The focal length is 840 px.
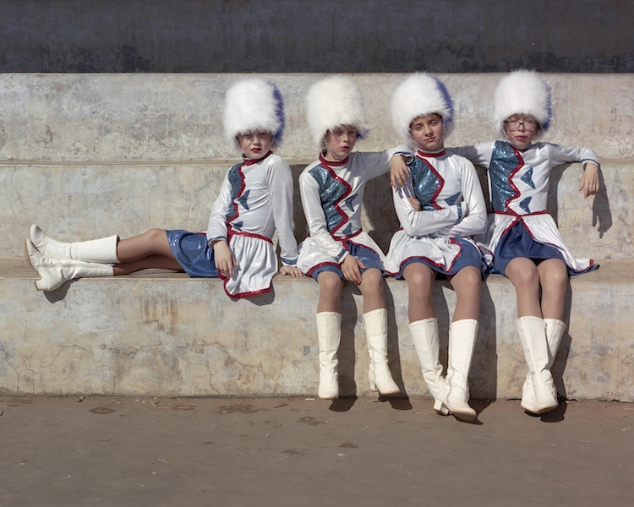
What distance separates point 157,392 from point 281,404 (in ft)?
1.98

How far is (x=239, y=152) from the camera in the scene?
13.7 ft

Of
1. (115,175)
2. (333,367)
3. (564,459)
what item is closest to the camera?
(564,459)

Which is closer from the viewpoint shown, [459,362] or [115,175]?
[459,362]

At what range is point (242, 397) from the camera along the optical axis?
12.8 feet

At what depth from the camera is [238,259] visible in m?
3.95

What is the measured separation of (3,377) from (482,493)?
2.35m

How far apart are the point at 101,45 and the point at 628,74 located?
403 centimetres

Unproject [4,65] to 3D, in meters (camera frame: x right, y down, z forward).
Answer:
(-2.50, -1.51, 6.76)

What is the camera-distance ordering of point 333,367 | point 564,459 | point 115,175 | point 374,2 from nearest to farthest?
point 564,459 < point 333,367 < point 115,175 < point 374,2

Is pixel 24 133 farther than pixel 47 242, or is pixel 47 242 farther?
pixel 24 133

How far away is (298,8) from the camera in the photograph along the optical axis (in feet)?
21.5

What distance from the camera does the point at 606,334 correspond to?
3.72 m

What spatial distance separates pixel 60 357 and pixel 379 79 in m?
2.30

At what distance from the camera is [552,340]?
141 inches

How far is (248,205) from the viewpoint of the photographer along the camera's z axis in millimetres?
4074

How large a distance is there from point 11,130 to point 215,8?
90.9 inches

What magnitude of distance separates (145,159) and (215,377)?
5.02 feet

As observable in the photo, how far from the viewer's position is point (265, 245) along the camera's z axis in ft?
13.2

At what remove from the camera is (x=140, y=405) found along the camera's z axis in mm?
3818

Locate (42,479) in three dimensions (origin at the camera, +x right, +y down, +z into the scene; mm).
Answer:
(-951, 784, 2930)

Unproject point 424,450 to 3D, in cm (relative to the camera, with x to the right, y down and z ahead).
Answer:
(40, 74, 316)

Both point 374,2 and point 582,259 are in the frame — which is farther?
point 374,2
